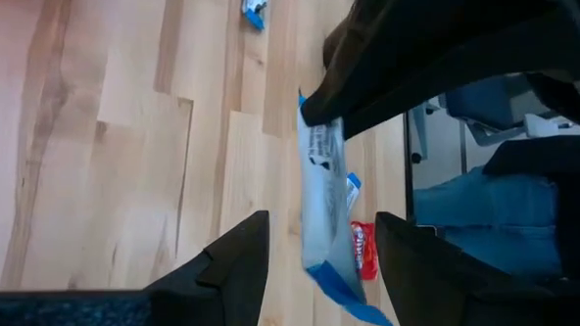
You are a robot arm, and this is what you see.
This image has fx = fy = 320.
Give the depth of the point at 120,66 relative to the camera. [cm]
31.9
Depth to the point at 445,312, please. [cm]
6.5
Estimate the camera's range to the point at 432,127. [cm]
202.7
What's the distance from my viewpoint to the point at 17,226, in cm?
25.7
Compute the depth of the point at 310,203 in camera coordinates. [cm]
8.5
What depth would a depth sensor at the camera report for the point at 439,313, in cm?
6.7
